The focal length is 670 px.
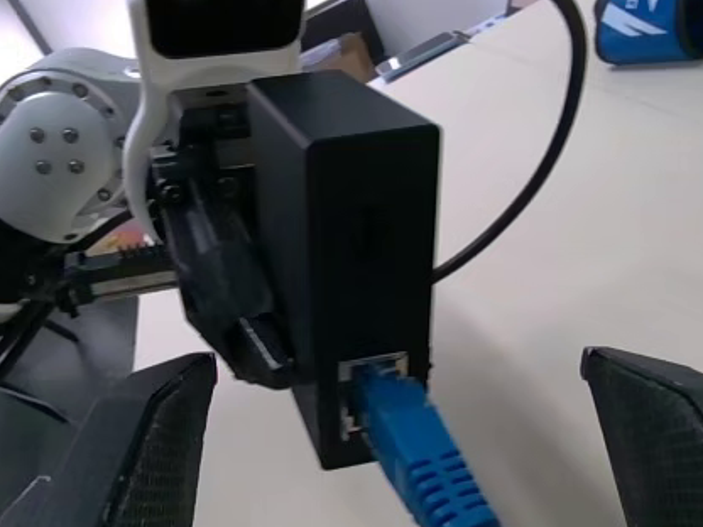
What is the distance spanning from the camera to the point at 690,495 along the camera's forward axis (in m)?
0.072

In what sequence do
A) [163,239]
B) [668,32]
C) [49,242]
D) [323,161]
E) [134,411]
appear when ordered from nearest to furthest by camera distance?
[134,411] → [323,161] → [163,239] → [49,242] → [668,32]

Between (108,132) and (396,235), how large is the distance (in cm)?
16.5

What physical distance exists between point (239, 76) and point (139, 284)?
0.079 metres

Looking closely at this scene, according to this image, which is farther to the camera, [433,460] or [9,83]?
[9,83]

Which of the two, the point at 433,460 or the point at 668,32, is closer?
the point at 433,460

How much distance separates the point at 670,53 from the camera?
1.570ft

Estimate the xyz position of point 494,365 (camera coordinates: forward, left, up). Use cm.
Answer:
(29.7, -6.4, -4.6)

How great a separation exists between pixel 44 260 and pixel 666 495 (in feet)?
0.818

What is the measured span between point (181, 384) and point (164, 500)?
19 mm

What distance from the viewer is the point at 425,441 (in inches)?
4.01

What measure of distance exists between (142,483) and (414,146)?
64 mm

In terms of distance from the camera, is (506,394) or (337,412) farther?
(506,394)

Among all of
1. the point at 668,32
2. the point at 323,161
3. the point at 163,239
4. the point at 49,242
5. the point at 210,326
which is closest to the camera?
the point at 323,161

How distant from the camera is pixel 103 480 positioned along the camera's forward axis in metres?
0.063

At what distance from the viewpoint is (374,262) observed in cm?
11.3

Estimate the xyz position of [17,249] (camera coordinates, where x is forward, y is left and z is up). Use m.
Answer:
(0.255, 0.129, 0.005)

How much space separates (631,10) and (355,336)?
0.466 meters

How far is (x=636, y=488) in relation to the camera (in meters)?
0.086

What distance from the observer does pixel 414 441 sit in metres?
0.102

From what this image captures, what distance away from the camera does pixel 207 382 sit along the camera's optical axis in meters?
0.105

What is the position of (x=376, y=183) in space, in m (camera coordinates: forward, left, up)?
(0.106, -0.004, 0.012)

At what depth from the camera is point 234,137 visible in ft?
0.572
